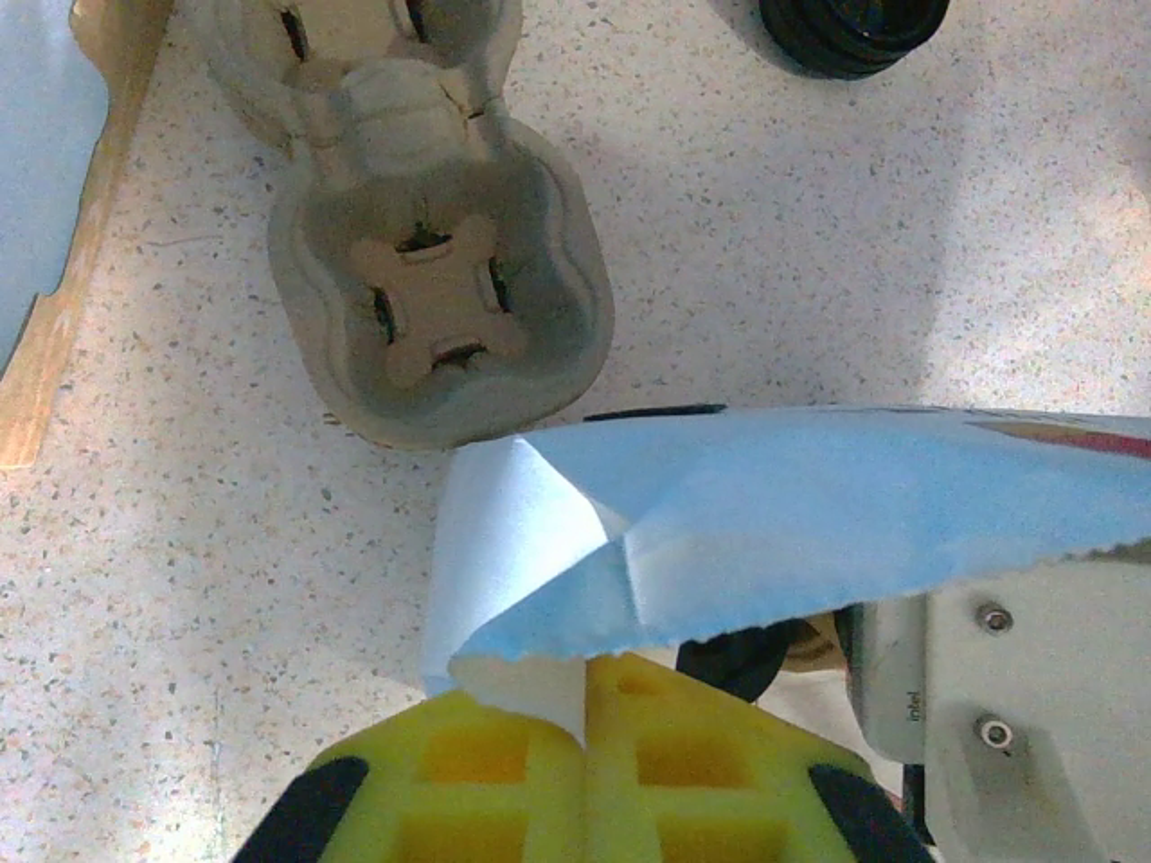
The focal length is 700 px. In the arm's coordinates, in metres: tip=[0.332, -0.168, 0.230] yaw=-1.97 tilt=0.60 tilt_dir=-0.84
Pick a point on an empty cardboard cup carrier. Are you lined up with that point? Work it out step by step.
Empty cardboard cup carrier: pixel (441, 295)
Where the gripper would land if it went straight down: (448, 541)
Offset right in the image ≈ -0.007 m
Offset up in the image ≈ 0.097 m
Image right, in the arm's axes = (cos(yaw), sin(yaw)) = (cos(-1.97), sin(-1.97)) = (-0.389, -0.921)
Image up, in the arm's axes = (-sin(yaw), cos(yaw)) = (0.921, -0.389)
Move = offset right × image right + offset up × image up = -0.007 × (-0.389, -0.921) + 0.097 × (0.921, -0.389) = (0.092, -0.031) m
Target = tip + move = (0.332, -0.168) + (0.092, -0.031) = (0.424, -0.199) m
Distance to move = √(0.092² + (-0.031)²) = 0.097 m
Lined up (within 0.02 m)? 0.097 ≥ 0.02, so no
